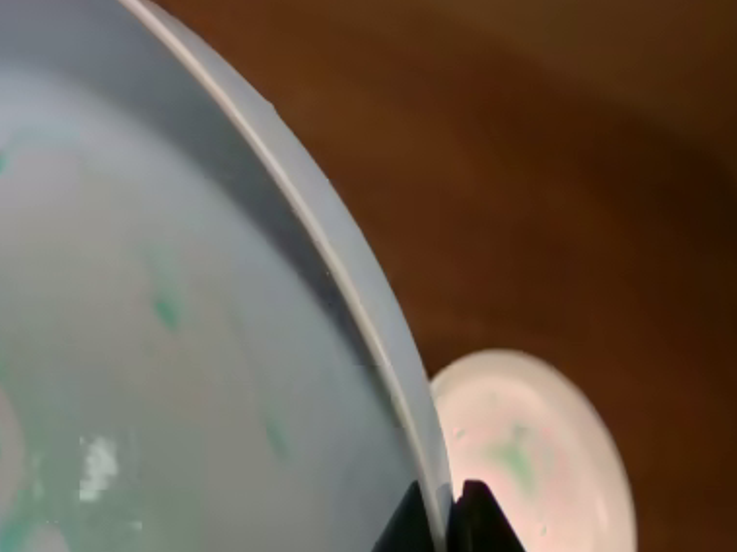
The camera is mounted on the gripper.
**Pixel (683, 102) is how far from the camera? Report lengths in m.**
Its depth is about 0.649 m.

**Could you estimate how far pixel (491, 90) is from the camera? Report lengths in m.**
The camera is 0.510 m from pixel (491, 90).

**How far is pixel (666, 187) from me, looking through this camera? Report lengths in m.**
Approximately 0.596 m.

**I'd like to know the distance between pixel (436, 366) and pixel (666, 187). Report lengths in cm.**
Roughly 36.5 cm in a straight line.

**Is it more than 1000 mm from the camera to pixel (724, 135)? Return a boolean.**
False

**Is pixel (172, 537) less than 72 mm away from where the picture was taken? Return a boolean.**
False

